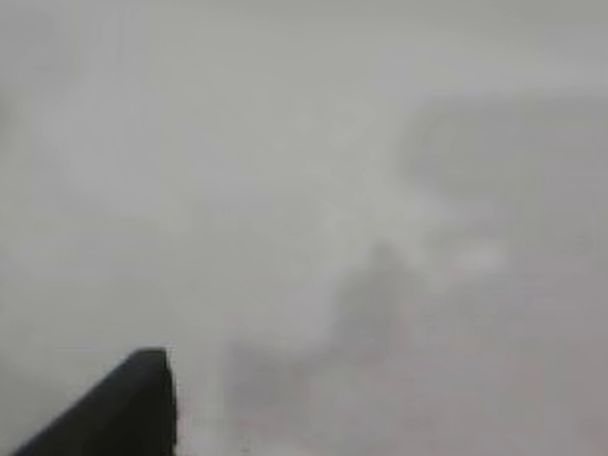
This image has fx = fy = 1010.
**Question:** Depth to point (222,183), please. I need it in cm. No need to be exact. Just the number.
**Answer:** 29

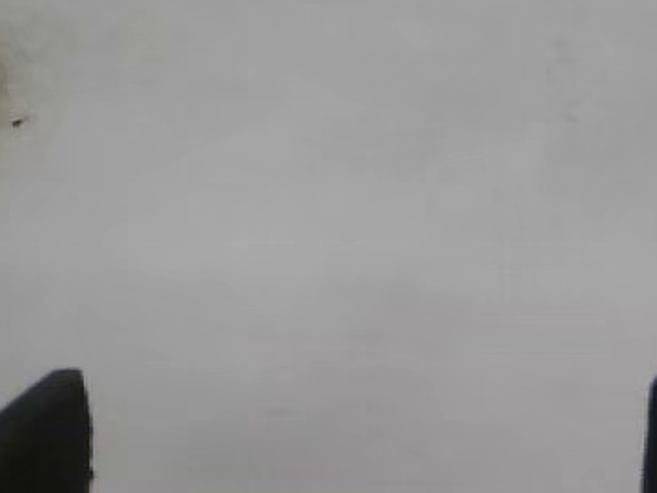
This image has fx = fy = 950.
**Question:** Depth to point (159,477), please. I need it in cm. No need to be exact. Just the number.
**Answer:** 35

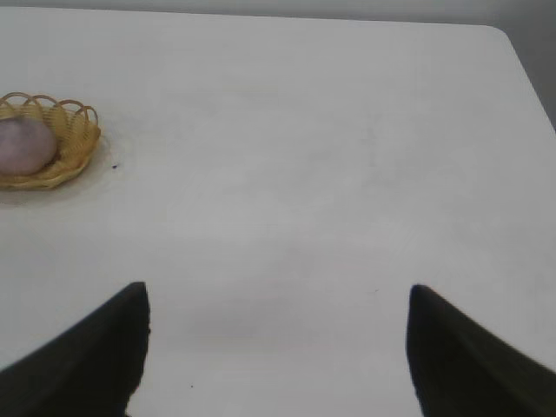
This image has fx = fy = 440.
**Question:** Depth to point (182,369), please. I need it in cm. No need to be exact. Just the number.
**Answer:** 32

